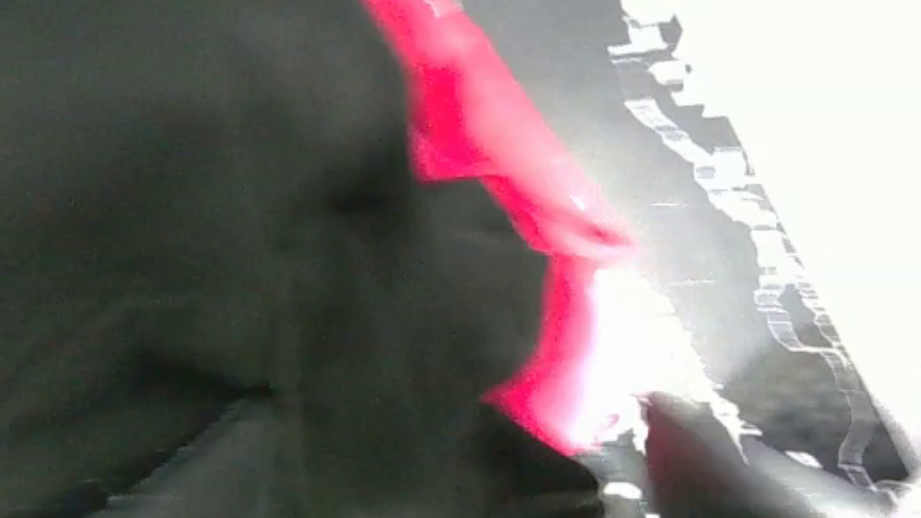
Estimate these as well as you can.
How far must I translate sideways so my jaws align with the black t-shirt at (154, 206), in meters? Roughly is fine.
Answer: Something like 0.07 m to the left.
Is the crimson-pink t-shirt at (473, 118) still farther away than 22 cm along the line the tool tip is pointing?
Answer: no
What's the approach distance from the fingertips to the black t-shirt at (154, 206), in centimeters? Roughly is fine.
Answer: Looks like 5 cm.
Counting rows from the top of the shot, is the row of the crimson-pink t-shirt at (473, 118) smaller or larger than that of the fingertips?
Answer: The row number is smaller for the crimson-pink t-shirt at (473, 118).
